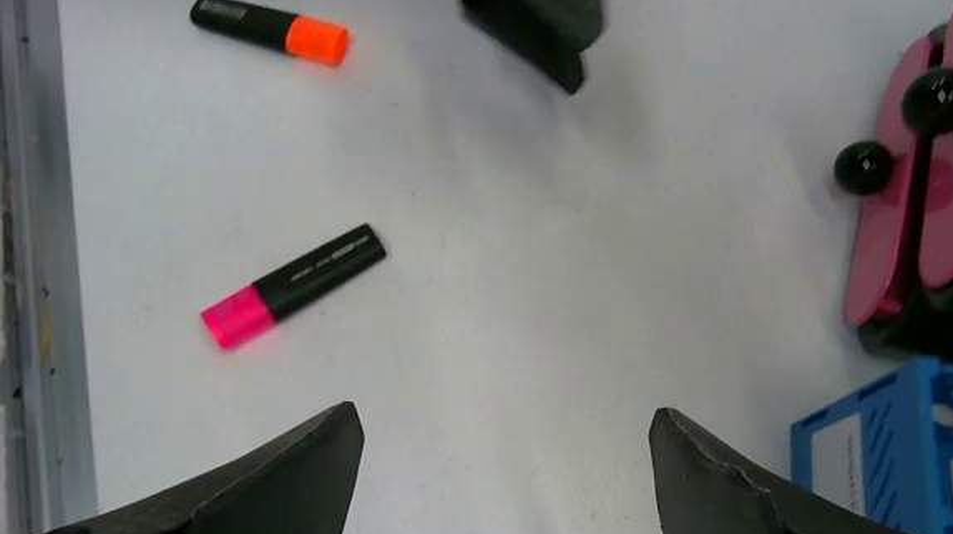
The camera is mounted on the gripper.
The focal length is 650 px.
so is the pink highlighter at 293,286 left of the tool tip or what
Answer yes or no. Yes.
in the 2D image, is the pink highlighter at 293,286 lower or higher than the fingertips Higher.
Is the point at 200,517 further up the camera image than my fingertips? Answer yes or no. No.
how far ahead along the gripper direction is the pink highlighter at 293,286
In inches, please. Approximately 6.7 inches.
